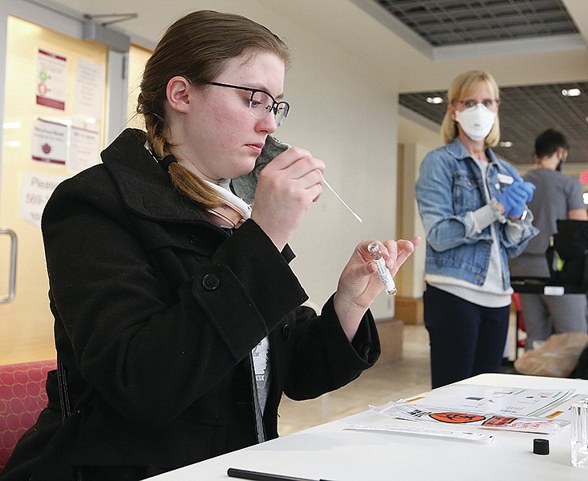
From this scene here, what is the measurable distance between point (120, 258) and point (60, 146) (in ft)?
9.80

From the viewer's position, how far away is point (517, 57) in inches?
261

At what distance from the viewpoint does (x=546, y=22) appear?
20.1 feet

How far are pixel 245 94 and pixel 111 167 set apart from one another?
23 centimetres

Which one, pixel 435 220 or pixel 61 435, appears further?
pixel 435 220

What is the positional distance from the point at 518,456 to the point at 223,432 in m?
0.42

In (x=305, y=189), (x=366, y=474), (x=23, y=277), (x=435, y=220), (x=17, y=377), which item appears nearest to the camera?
(x=366, y=474)

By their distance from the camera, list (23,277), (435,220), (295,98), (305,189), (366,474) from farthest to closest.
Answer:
1. (295,98)
2. (23,277)
3. (435,220)
4. (305,189)
5. (366,474)

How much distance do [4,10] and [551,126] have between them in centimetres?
871

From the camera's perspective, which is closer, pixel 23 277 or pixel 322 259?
pixel 23 277

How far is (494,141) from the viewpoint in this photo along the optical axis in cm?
285

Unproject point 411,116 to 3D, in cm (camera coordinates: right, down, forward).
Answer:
(150, -158, 967)

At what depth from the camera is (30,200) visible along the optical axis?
11.9 feet

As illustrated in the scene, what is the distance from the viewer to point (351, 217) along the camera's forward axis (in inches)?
255

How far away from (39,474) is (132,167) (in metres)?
0.45

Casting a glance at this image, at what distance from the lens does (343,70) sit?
21.4 feet

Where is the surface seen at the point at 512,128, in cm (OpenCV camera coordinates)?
(310, -158, 1075)

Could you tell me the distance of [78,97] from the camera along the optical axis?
3959 mm

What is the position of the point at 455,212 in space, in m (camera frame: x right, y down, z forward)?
(0.58, -0.10, 2.72)

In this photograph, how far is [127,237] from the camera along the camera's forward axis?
1.06 meters

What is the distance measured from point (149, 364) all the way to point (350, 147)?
19.4 ft

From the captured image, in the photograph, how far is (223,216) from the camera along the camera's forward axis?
119 cm
